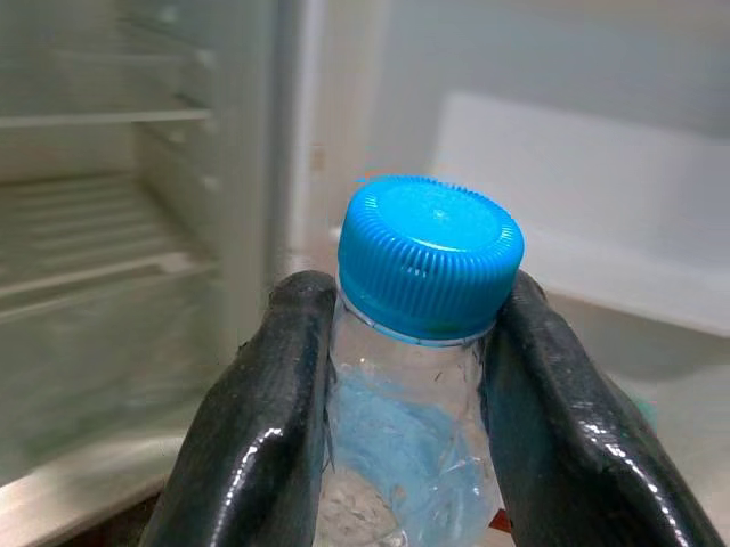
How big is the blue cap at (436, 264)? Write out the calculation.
True size ≈ 3.0 cm
Edges: (341, 233), (510, 289)
Apparent size = √((510 − 341)² + (289 − 233)²) = 178 px
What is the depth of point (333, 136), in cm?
30.1
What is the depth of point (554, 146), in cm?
31.3
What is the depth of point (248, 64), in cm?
38.6
